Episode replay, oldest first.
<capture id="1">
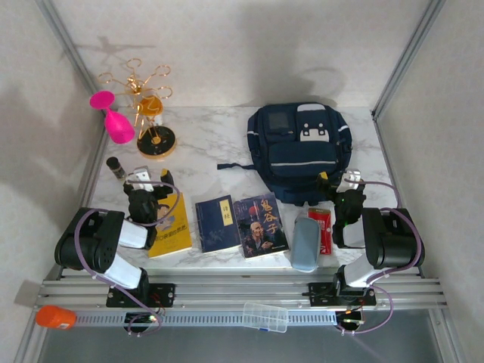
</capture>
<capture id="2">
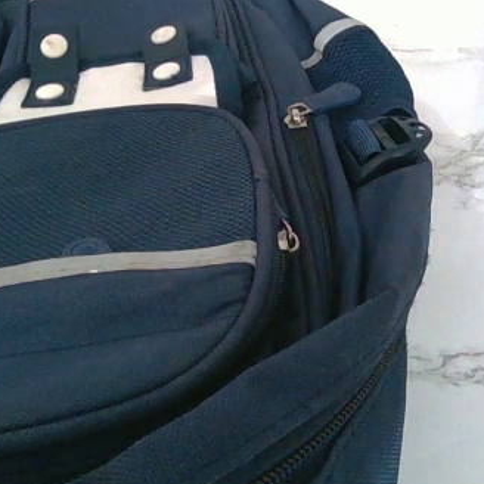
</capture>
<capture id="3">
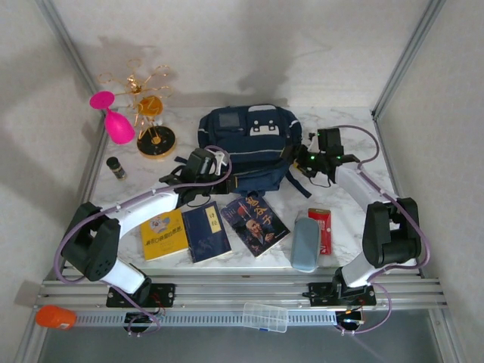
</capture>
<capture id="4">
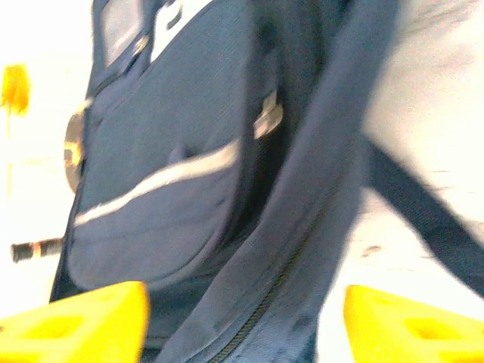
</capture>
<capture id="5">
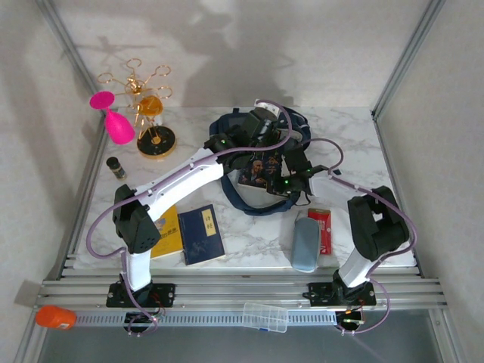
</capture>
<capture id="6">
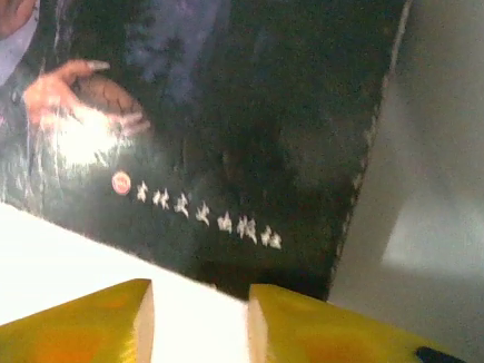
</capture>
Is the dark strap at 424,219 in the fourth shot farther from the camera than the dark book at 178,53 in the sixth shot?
yes
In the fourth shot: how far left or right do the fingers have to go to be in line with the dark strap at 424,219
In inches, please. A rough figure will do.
right: 4 in
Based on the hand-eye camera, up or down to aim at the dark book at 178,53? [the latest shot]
up
